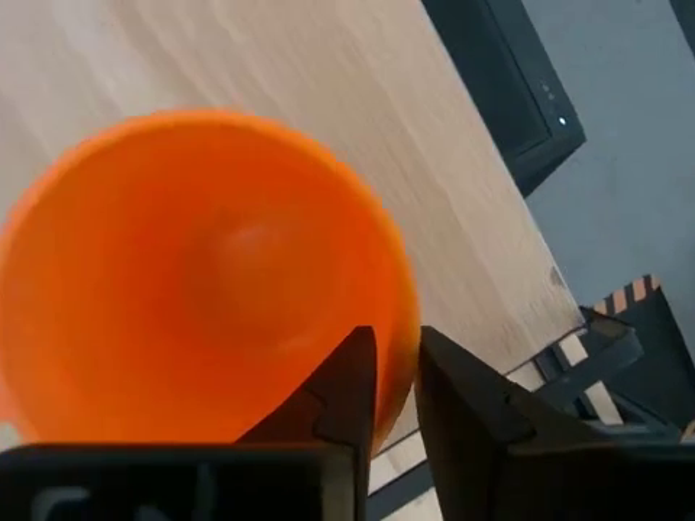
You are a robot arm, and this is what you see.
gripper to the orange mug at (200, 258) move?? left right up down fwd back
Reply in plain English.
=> The arm brings its fingertips to the orange mug at (200, 258) by translating the gripper 55 mm to the left, 10 mm up and 31 mm forward.
